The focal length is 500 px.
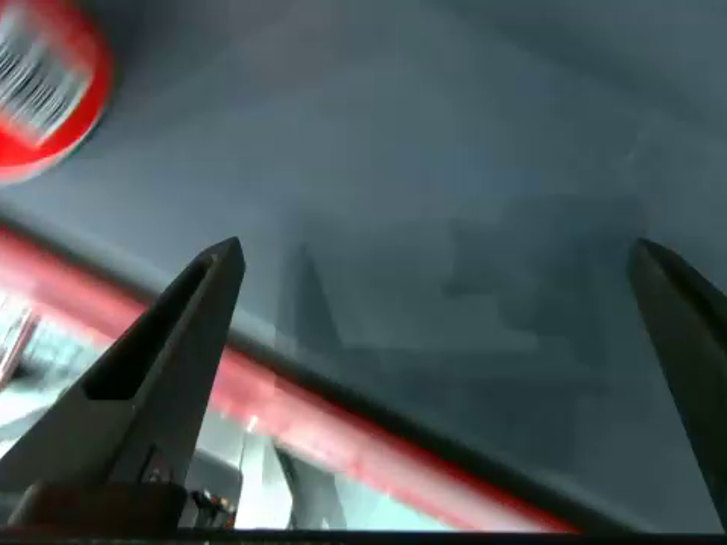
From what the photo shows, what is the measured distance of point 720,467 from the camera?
0.082 metres

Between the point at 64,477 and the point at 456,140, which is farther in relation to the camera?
the point at 456,140

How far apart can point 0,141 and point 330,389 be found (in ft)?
0.398

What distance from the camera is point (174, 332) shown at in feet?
0.305

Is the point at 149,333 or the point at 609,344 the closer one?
the point at 149,333

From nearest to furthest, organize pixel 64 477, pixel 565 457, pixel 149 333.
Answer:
pixel 64 477 → pixel 149 333 → pixel 565 457

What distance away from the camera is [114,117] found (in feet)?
0.579

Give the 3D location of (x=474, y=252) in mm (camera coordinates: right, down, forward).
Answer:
(38, -7, 166)

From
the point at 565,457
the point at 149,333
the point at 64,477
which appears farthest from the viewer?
the point at 565,457

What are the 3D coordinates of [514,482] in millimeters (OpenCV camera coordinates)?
(47, 65, 152)

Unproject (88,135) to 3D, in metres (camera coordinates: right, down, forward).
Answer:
(-0.092, -0.046, 0.173)

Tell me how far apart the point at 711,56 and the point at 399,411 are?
0.579 ft

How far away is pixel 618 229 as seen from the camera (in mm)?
167

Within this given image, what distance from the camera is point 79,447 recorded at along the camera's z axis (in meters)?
0.070

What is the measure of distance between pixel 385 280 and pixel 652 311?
8.0cm

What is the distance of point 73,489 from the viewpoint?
0.063 meters

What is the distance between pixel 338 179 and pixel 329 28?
0.195 feet

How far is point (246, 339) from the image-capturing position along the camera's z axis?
160 millimetres

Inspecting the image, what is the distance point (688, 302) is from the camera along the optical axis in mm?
93

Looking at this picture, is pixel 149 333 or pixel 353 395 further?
pixel 353 395

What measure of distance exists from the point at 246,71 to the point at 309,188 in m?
0.050

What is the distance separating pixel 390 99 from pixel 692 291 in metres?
0.119

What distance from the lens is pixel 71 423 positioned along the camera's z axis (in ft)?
0.244
